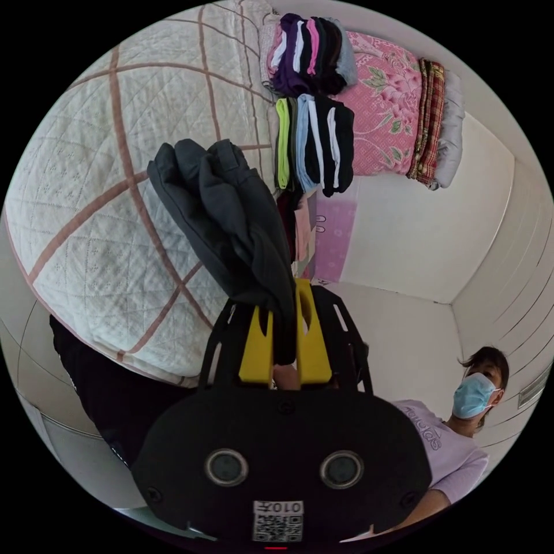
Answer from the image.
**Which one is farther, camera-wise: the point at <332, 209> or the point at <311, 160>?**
The point at <332, 209>.

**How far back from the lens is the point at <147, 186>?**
About 16.3 centimeters.

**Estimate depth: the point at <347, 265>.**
About 206.1 centimeters.

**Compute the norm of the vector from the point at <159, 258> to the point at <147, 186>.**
About 11.7 centimeters.

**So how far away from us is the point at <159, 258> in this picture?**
About 22.2 centimeters.

